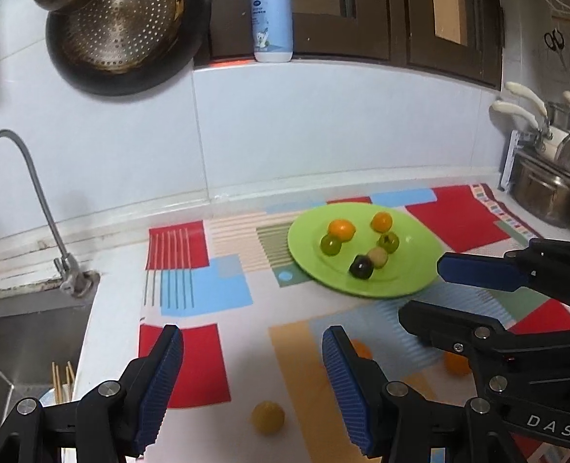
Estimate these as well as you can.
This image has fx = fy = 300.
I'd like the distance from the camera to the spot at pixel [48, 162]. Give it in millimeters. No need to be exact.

338 millimeters

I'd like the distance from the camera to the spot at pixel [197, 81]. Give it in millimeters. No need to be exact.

362 millimeters

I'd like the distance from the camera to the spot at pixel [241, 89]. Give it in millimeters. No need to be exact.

387 millimeters

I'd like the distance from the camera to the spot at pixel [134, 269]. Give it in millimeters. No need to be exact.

380 millimeters

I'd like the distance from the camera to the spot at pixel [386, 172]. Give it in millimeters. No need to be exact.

530 millimeters

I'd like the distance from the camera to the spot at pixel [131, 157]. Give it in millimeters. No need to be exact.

386 millimeters

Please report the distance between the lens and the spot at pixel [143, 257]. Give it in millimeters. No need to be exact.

403 millimeters

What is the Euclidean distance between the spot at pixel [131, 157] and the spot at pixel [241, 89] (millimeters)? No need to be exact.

187 millimeters

